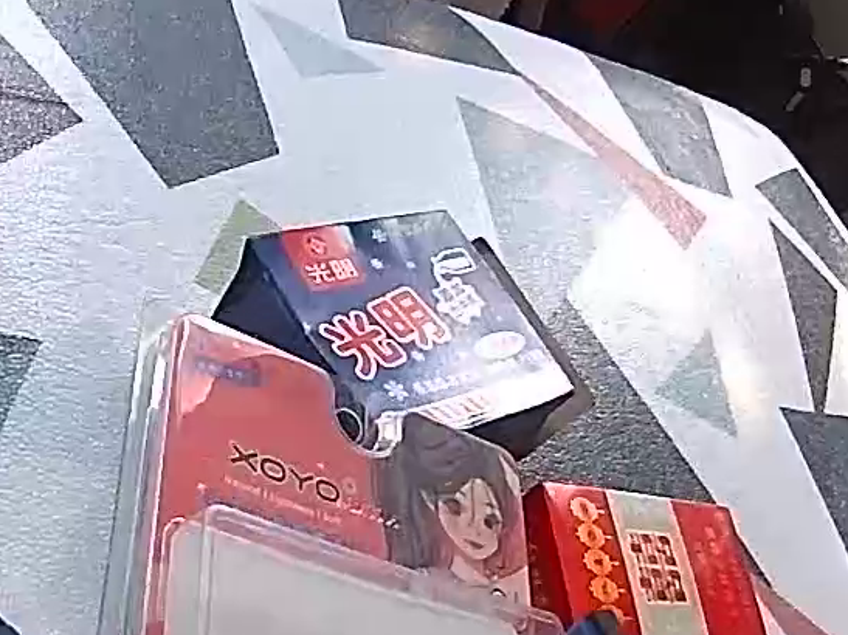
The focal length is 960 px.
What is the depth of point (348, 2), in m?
0.471
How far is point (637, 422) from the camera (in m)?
0.359
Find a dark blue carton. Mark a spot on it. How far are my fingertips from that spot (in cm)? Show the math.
Where the fingertips would meet: pixel (286, 624), depth ≈ 13.1 cm
Dark blue carton: pixel (405, 339), depth ≈ 27.4 cm
Ahead = object depth - fingertip depth = 27.4 - 13.1 = 14.3 cm
Right of the fingertips ≈ 3.4 cm
Down from the fingertips ≈ -4.5 cm
Total distance = sqrt(ahead^2 + right^2 + down^2) = sqrt(14.3^2 + 3.4^2 + (-4.5)^2) = 15.4 cm
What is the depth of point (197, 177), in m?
0.340
